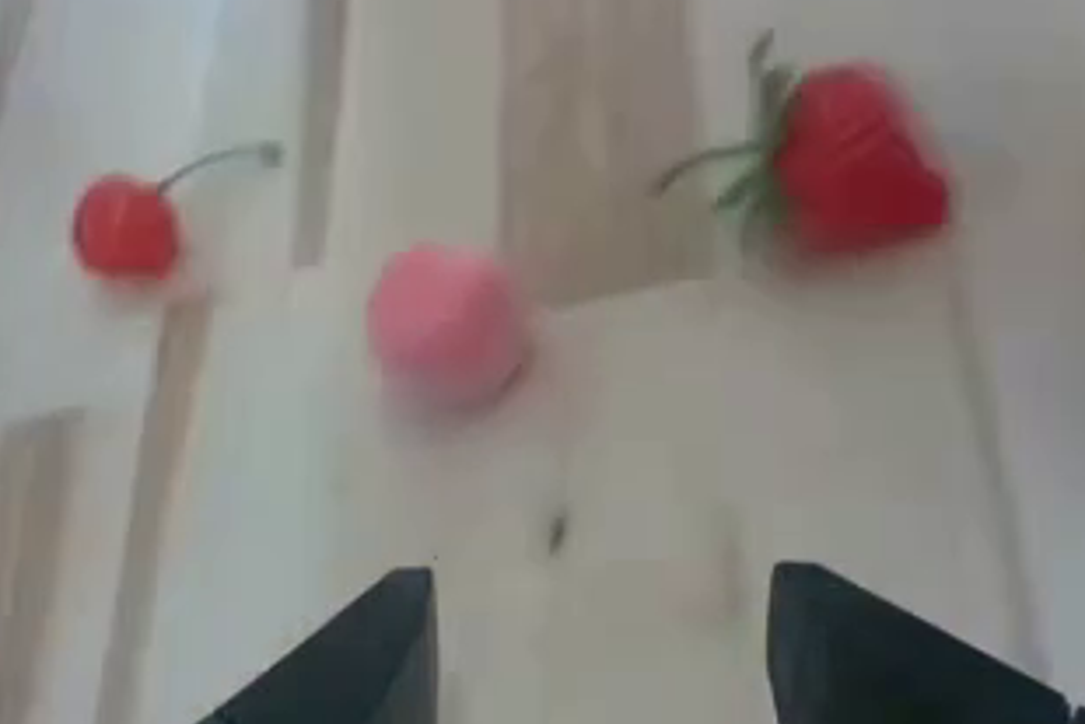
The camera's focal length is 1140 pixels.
Could you work out the distance between the small pink fruit at [449, 337] and the red strawberry at [838, 180] in inches?
3.0 inches
Checking: how far is the red strawberry at [838, 180] from my camera right now in inches?
7.9 inches
What's the minimum gripper opening that fits around the small pink fruit at [449, 337] in inches?
1.2 inches
